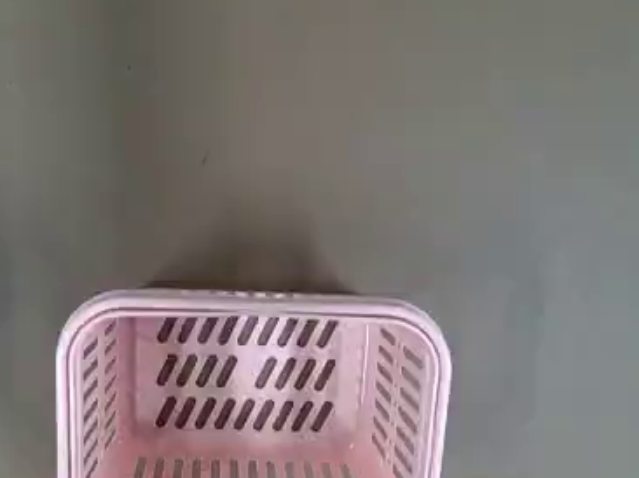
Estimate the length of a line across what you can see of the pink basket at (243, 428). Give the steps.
Real size ≈ 27.5 cm
Opposite edges: (58, 424), (442, 434)
Size in the image = √((442 - 58)² + (434 - 424)²) = 384 px
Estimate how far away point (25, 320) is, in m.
0.617
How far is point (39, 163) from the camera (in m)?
0.591
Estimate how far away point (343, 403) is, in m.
0.634
